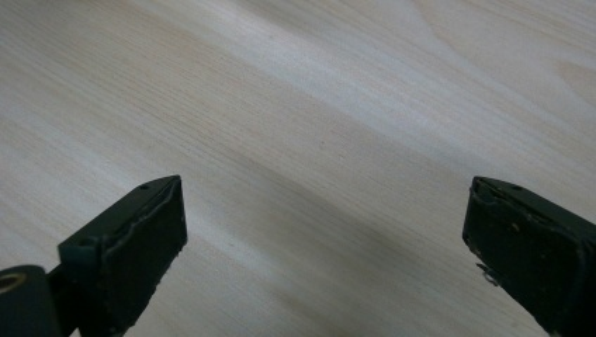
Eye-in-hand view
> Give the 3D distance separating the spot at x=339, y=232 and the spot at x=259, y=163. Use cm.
4.8
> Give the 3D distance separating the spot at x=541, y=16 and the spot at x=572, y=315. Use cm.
14.1
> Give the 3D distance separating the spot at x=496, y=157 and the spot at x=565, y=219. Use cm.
7.8
